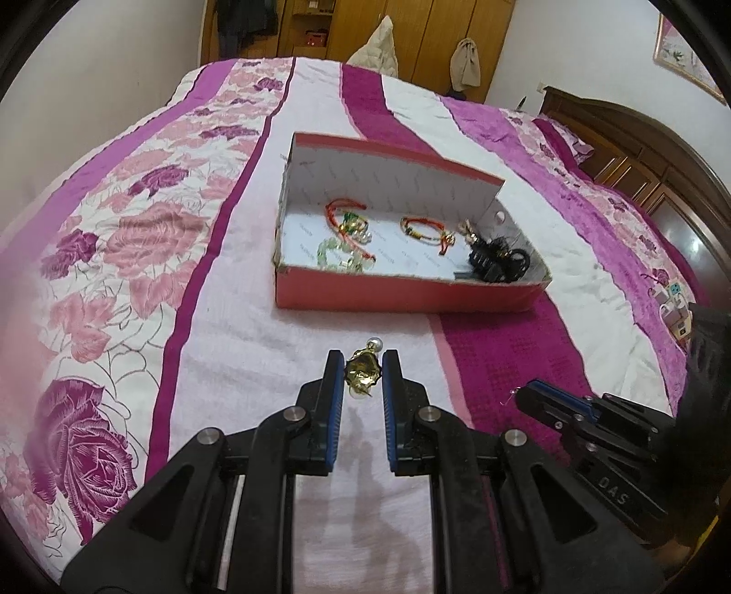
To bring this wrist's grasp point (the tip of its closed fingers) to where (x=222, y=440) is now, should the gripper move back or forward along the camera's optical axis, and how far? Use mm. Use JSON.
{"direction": "back", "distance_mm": 66}

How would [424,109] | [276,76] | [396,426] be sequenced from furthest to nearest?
[424,109], [276,76], [396,426]

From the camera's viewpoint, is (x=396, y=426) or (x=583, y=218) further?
(x=583, y=218)

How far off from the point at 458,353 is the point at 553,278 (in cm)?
22.4

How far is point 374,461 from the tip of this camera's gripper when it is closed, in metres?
0.072

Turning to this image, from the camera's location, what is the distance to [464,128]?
35.71 inches

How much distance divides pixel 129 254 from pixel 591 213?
108.9 cm

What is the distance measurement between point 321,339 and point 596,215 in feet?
3.169

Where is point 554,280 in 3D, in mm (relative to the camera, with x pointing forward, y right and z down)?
(319, 265, -14)

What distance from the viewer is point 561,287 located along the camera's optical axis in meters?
0.312

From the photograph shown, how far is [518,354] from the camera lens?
0.744 ft

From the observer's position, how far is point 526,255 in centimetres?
27.6

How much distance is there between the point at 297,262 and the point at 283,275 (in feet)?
0.205

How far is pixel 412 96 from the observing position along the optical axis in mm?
953

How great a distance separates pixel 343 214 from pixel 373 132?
1.309ft

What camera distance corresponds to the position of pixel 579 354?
0.241m

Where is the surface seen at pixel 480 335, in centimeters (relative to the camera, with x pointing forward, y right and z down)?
(23.4, 10.7, 4.0)

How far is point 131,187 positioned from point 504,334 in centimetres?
48.6

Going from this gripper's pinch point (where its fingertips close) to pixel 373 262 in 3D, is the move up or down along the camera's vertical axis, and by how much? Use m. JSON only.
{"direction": "up", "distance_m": 0.062}

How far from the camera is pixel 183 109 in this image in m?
0.562

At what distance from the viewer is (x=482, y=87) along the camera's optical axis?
2.005 metres

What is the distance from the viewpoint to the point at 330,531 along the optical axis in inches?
4.52

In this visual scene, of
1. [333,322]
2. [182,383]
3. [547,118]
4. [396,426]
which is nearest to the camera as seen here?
[396,426]

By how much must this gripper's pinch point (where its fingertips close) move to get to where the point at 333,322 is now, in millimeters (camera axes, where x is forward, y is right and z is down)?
(80, -21, -11)

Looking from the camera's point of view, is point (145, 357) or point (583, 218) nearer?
point (145, 357)

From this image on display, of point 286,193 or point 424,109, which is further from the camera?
point 424,109

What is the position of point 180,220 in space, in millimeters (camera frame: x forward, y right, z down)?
(245, -191, -74)
